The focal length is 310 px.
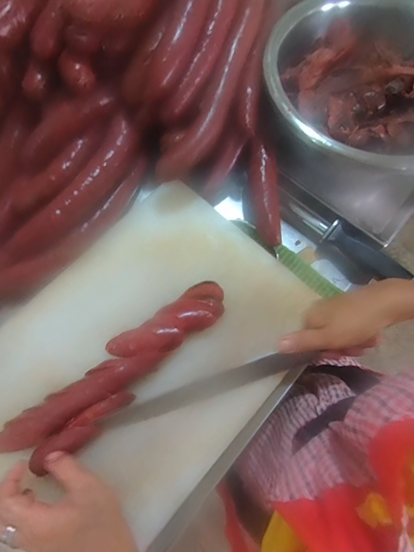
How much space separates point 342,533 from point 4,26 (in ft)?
1.80

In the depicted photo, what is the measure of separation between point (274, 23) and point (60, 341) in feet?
1.62

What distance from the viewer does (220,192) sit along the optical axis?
0.47 m

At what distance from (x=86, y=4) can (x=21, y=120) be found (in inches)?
6.79

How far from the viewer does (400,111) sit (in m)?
0.41

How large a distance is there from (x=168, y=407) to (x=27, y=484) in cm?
16.4

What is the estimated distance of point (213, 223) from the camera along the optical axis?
0.43 m

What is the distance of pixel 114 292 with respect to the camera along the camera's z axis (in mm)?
402

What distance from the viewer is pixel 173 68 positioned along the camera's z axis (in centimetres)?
36.6

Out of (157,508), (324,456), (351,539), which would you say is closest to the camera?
(351,539)

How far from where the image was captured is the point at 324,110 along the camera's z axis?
0.39 m

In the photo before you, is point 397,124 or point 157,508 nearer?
point 157,508

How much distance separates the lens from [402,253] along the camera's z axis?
1.52 meters

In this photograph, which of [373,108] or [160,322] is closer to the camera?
[160,322]

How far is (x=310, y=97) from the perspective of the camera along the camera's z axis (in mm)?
400

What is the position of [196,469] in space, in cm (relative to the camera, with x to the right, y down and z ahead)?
(-1.2, 21.6, 35.0)

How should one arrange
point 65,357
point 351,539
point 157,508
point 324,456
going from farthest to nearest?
point 65,357, point 157,508, point 324,456, point 351,539

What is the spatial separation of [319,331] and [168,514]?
0.25 meters

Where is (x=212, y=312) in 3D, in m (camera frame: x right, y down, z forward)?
(0.007, 0.043, 0.371)

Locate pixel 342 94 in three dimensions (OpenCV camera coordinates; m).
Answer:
(0.177, -0.238, 0.415)

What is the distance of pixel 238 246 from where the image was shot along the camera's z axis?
0.42m

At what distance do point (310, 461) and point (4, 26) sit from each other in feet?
1.77

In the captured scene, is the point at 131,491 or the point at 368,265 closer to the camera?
the point at 131,491
